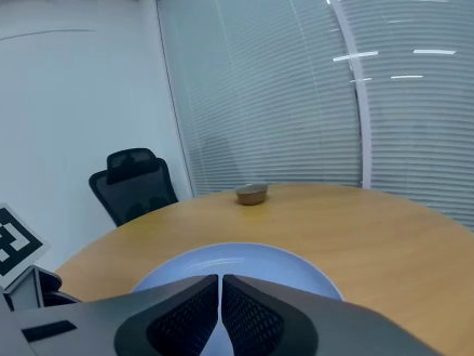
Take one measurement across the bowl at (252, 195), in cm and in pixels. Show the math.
Actual span ~ 9.2 cm
Opposite edges: (237, 194), (266, 194)
Span in the image = 266 - 237 = 29 px
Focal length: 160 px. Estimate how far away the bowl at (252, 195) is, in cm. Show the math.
Distance = focal length * actual span / span in the image = 160 * 9.2 / 29 = 50.8 cm
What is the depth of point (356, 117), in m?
0.472
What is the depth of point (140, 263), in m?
0.303
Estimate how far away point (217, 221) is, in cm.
44.6
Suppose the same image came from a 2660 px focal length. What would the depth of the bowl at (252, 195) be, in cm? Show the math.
Distance = focal length * actual span / span in the image = 2660 * 9.2 / 29 = 843.9 cm
